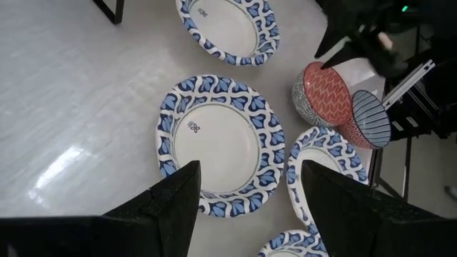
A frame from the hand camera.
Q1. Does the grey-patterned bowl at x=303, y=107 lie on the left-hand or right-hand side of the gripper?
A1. Easy: right.

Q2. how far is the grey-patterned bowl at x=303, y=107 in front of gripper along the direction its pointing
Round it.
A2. Something like 0.28 meters.

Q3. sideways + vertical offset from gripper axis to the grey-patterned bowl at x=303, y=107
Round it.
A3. Move 0.11 meters to the right and 0.04 meters down.

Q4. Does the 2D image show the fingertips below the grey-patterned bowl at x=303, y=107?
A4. Yes.

